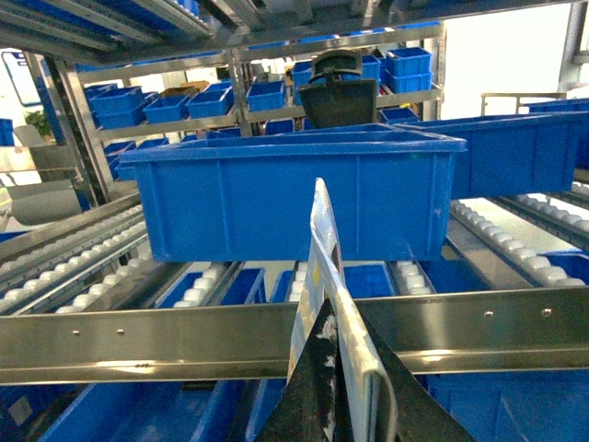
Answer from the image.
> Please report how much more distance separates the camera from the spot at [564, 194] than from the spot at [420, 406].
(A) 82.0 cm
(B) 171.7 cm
(A) 82.0 cm
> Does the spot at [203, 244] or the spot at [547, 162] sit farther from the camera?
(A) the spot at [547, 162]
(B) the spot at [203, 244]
(A) the spot at [547, 162]
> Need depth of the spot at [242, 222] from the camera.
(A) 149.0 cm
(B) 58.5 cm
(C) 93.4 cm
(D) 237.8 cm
(B) 58.5 cm
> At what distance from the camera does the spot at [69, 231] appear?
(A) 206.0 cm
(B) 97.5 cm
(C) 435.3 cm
(B) 97.5 cm
